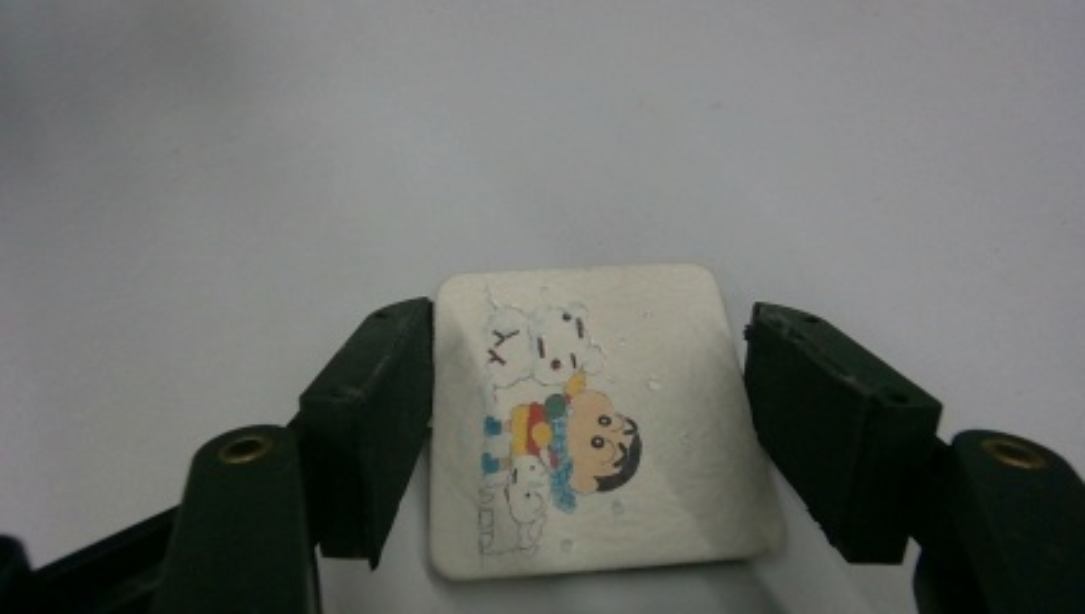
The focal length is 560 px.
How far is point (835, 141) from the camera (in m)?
0.140
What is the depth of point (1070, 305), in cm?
11.6
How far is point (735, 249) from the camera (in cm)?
12.4
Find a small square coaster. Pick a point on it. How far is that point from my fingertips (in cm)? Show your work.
Where the fingertips would meet: at (585, 349), depth ≈ 11.2 cm
Small square coaster: at (600, 469), depth ≈ 9.4 cm
Ahead = object depth - fingertip depth = 9.4 - 11.2 = -1.8 cm
Right of the fingertips ≈ 0.1 cm
Down from the fingertips ≈ 1.9 cm
Distance = √(ahead² + right² + down²) = √((-1.8)² + 0.1² + 1.9²) = 2.6 cm
